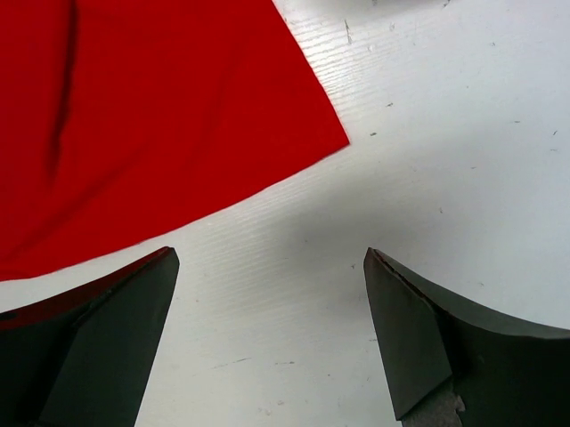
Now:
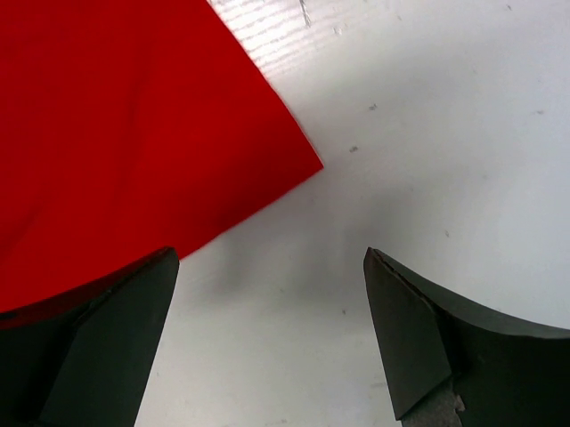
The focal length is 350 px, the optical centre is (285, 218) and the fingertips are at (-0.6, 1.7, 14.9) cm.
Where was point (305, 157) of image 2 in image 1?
[337, 134]
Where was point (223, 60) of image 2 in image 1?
[288, 60]
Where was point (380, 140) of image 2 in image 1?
[394, 129]
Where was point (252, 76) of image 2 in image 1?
[306, 73]
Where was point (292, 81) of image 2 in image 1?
[334, 80]
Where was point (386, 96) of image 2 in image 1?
[401, 97]
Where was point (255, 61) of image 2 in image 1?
[310, 63]
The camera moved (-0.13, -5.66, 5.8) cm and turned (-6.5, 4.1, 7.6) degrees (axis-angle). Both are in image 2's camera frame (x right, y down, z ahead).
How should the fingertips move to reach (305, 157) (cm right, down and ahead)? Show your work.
Match in image 1: (337, 134)
Lens distortion: small
Corrected for the turn = (337, 134) rotated by (6.5, -4.1, -7.6) degrees = (299, 87)
Parallax in y = 87 - 157 = -70 px
Pixels from centre = 87 - 218 = -131 px
Depth = (focal length · move down - pixels from centre · move ahead) / parallax = (350 · (-5.66) - (-131) · 5.8) / (-70) = (-1981 - (-759.8)) / (-70) = -1221.2 / (-70) = 17.4 cm
Right of the camera = (x - centre x) · depth / focal length = (305 - 285) · 17.4 / 350 = 1.0 cm
Down from the camera = (y - centre y) · depth / focal length = (157 - 218) · 17.4 / 350 = -3.0 cm
From the fingertips = (right, down, depth) - fingertips = (1.0, -3.0, 17.4) - (-0.6, 1.7, 14.9) = (1.6, -4.7, 2.5) cm
Is that point where the fingertips would close? no
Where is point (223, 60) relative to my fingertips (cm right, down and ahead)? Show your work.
Match in image 1: (288, 60)
Lens distortion: small
Corrected for the turn = (288, 60) rotated by (6.5, -4.1, -7.6) degrees = (237, 11)
Parallax in y = 11 - 60 = -49 px
Pixels from centre = 11 - 218 = -207 px
Depth = (focal length · move down - pixels from centre · move ahead) / parallax = (350 · (-5.66) - (-207) · 5.8) / (-49) = (-1981 - (-1200.6)) / (-49) = -780.4 / (-49) = 15.9 cm
Right of the camera = (x - centre x) · depth / focal length = (223 - 285) · 15.9 / 350 = -2.8 cm
Down from the camera = (y - centre y) · depth / focal length = (60 - 218) · 15.9 / 350 = -7.2 cm
From the fingertips = (right, down, depth) - fingertips = (-2.8, -7.2, 15.9) - (-0.6, 1.7, 14.9) = (-2.2, -8.9, 1.0) cm
Is that point where the fingertips would close? no
